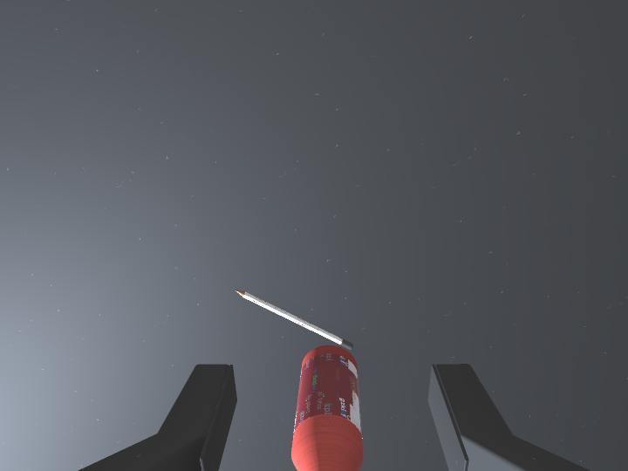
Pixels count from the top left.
1. lateral delta fingertips to the surface at (x=358, y=159)
Right by 0.028 m.
2. lateral delta fingertips to the pencil at pixel (x=296, y=319)
Left by 0.034 m.
3. lateral delta fingertips to the surface at (x=18, y=92)
Left by 0.294 m.
4. lateral delta fingertips to the surface at (x=609, y=1)
Right by 0.228 m.
5. Determine if the end effector, advanced 0.5 m along its pointing direction, would still be short of the pencil at pixel (x=296, y=319). Write 1 for yes and 0 for no.
0
